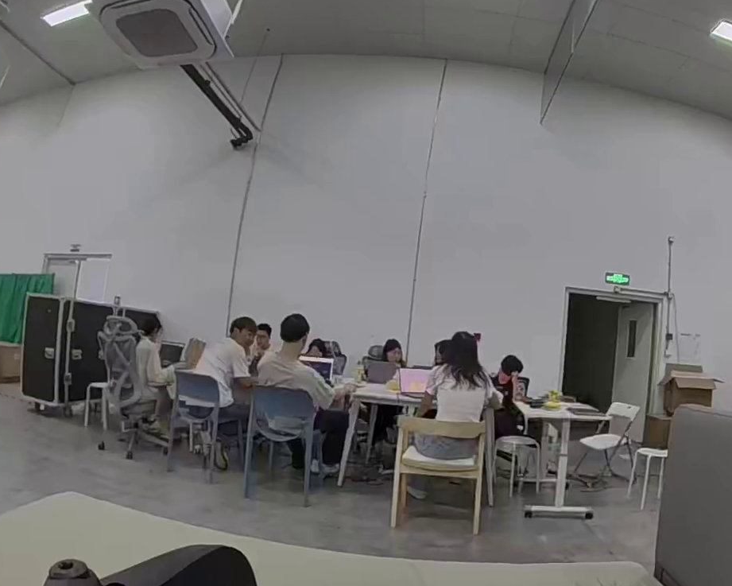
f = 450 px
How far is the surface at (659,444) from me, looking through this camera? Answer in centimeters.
468.3 cm

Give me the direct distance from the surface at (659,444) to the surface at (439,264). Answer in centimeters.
381.4 cm

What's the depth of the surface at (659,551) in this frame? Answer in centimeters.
92.7 cm

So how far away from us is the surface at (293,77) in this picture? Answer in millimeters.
6872 mm

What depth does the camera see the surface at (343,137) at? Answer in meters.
6.575 m

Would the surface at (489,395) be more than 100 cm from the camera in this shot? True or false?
true

